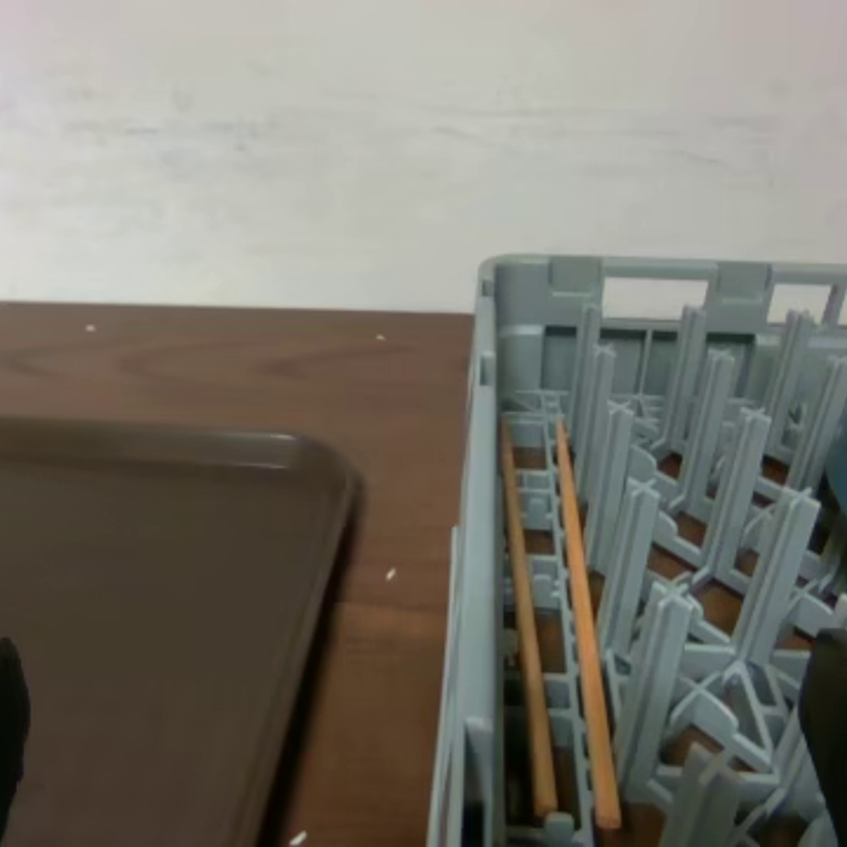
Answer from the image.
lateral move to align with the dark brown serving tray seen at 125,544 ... 5.6 in to the left
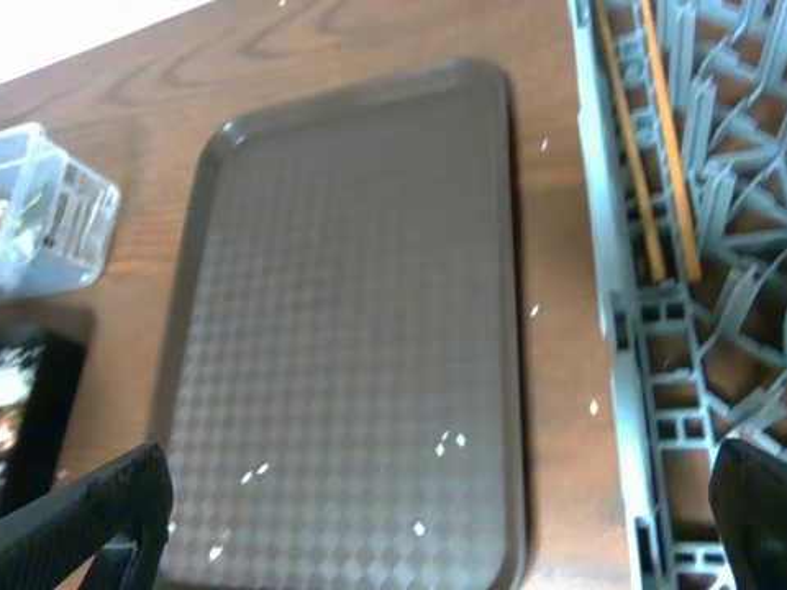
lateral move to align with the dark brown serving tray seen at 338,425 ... 2.9 in to the left
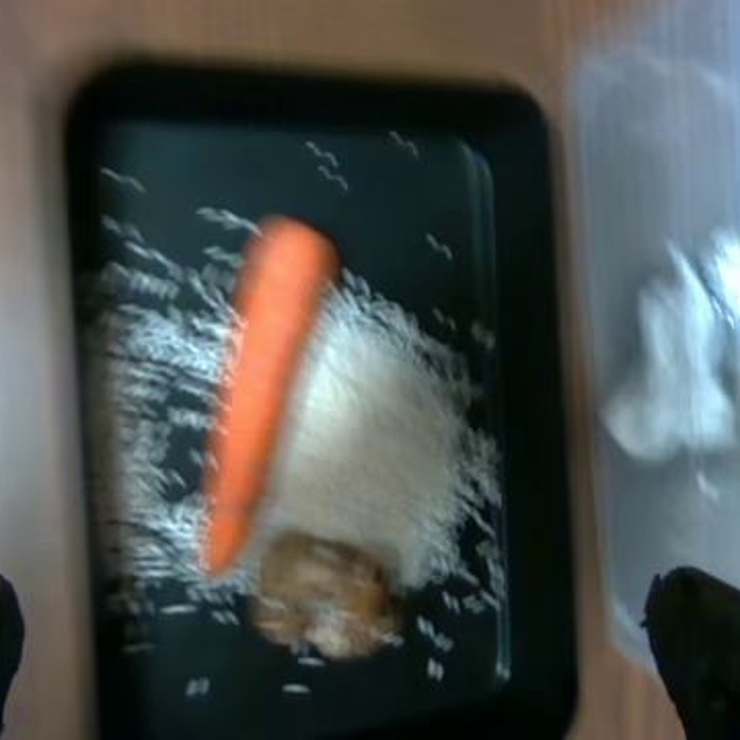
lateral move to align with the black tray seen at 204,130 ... 1.9 in to the left
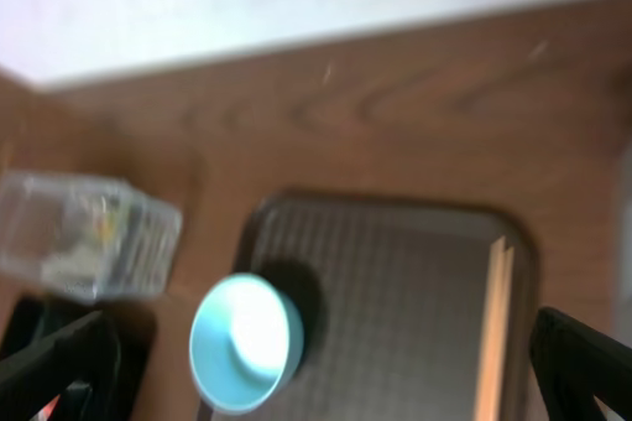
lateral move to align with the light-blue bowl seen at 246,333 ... 3.5 in to the left
